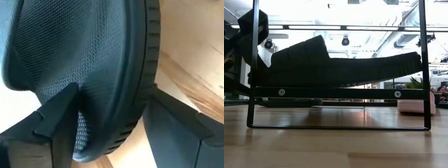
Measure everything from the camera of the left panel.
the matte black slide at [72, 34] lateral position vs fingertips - left by 2.0 centimeters
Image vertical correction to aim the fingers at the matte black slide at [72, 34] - up
